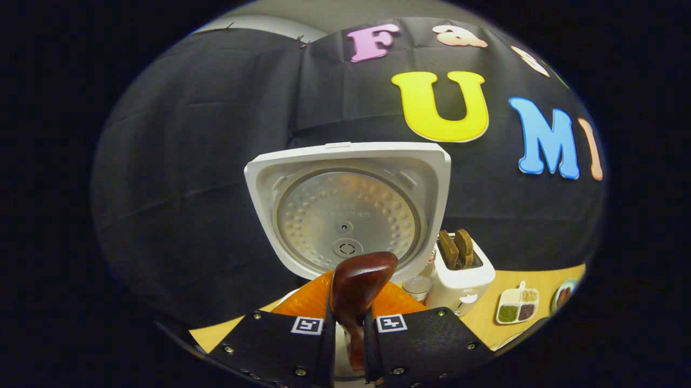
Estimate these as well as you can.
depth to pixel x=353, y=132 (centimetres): 62.2
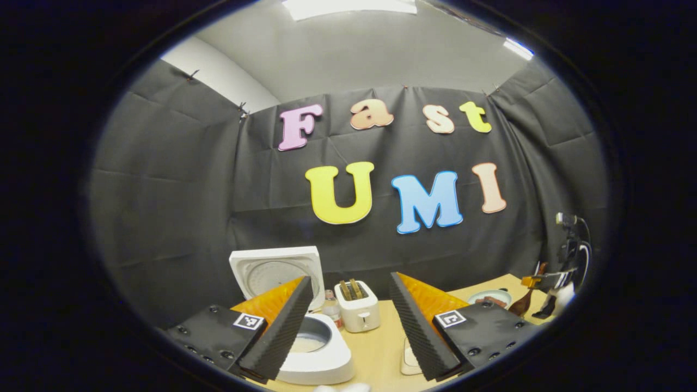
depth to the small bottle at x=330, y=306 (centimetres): 56.9
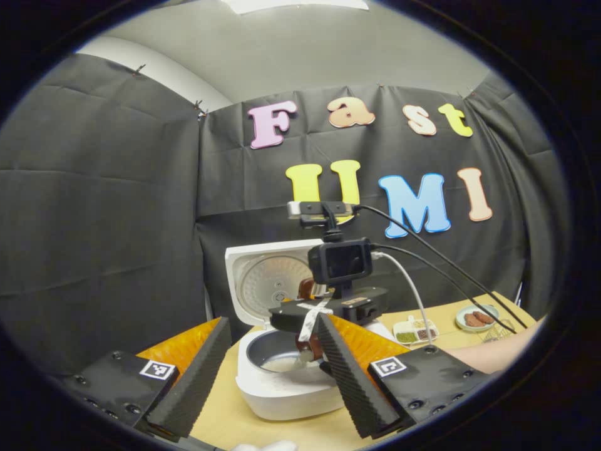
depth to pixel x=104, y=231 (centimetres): 46.2
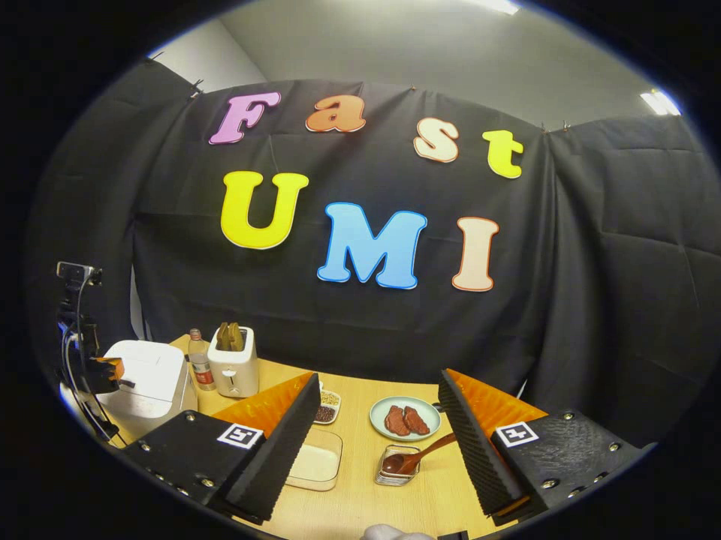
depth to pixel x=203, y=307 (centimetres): 82.2
